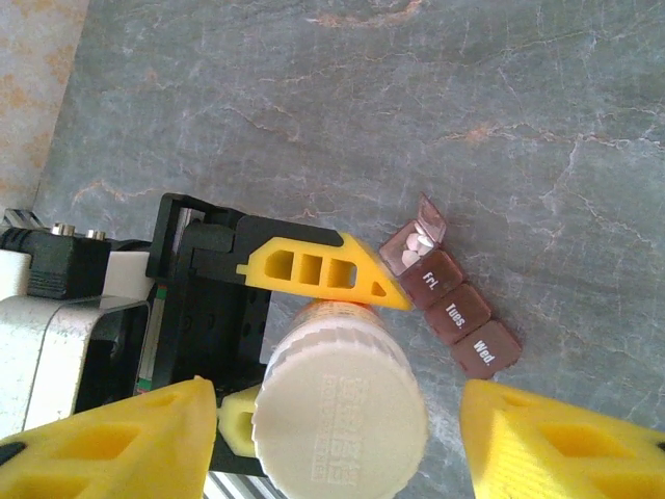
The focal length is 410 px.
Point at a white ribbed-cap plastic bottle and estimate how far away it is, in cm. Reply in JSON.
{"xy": [340, 420], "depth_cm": 9.0}
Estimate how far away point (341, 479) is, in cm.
9.0
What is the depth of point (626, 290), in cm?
23.9
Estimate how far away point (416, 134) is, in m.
0.304
